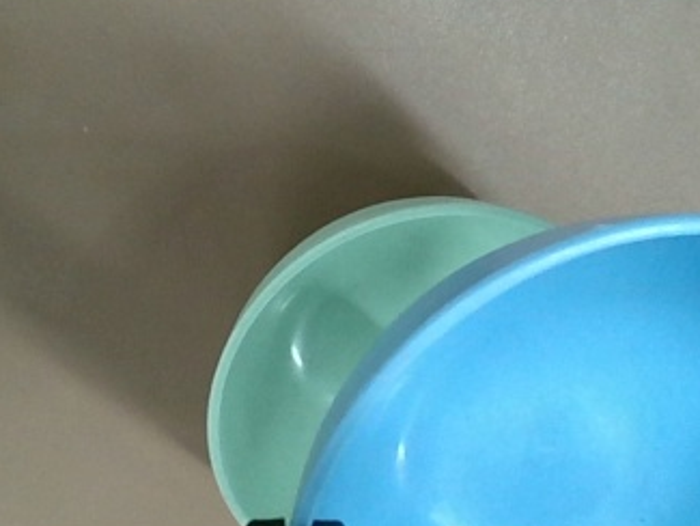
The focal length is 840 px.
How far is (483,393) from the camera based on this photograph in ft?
0.590

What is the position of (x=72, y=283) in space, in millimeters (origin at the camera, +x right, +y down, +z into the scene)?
(-91, 7, 273)

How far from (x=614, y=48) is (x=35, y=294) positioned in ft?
0.676

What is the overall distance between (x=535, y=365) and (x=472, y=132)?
0.118 metres

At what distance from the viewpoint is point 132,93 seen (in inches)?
10.00

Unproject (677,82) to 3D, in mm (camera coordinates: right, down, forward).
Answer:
(110, -61, 280)

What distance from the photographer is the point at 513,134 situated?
0.912 ft

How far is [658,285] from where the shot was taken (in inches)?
6.61

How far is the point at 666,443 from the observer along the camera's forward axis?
0.611 feet

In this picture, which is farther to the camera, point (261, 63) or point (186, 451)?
point (186, 451)

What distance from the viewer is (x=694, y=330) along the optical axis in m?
0.173

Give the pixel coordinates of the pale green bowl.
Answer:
(300, 376)

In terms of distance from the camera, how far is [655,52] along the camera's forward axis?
0.904ft

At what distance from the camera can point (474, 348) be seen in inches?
6.84

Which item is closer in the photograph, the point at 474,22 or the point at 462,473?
the point at 462,473

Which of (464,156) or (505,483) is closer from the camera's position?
(505,483)

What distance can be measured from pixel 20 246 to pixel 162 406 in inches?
2.91

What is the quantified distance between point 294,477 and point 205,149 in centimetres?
11.1
